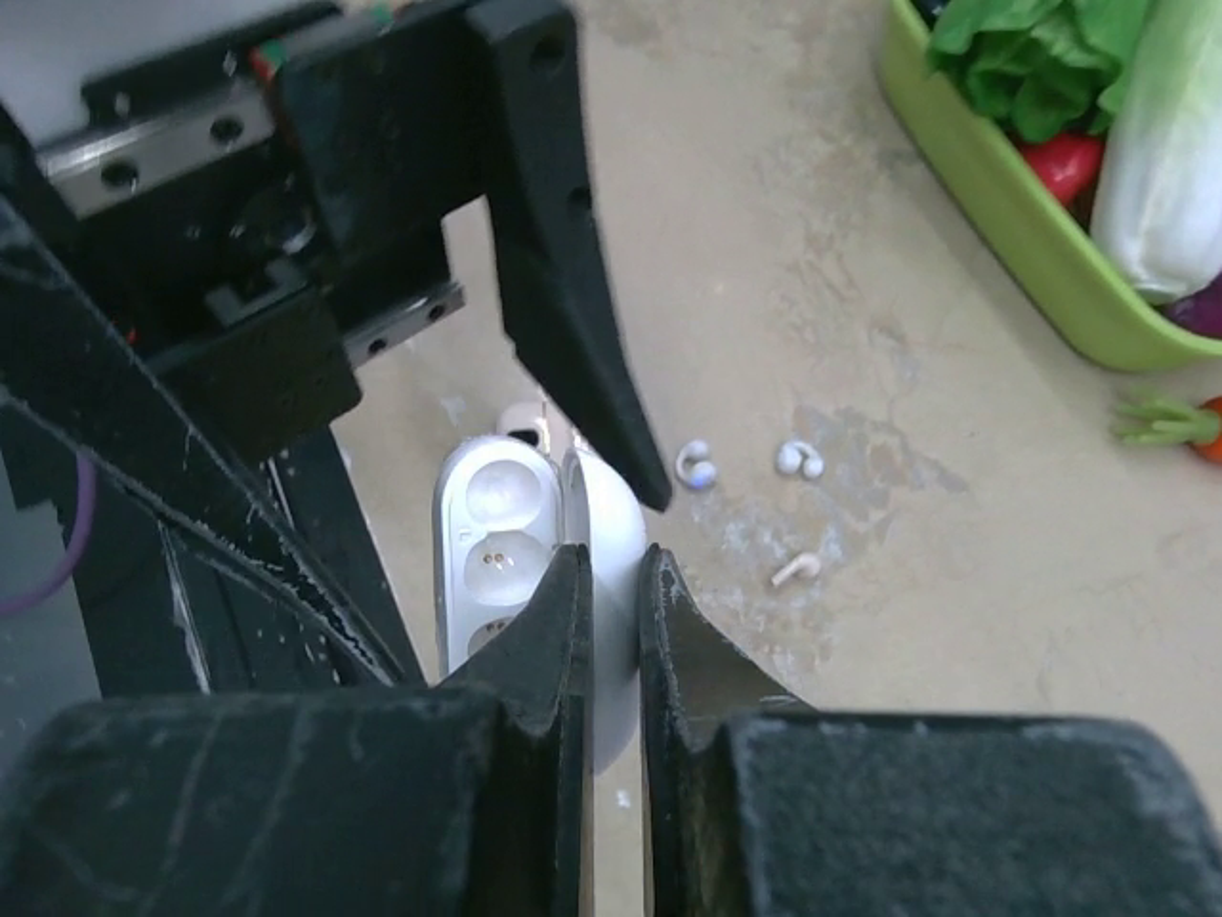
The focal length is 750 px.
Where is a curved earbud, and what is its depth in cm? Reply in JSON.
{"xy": [799, 457], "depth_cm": 44.6}
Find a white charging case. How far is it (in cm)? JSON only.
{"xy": [506, 505], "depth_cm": 15.0}
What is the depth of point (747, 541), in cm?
43.8
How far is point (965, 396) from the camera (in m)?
0.479
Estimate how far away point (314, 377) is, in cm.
19.4
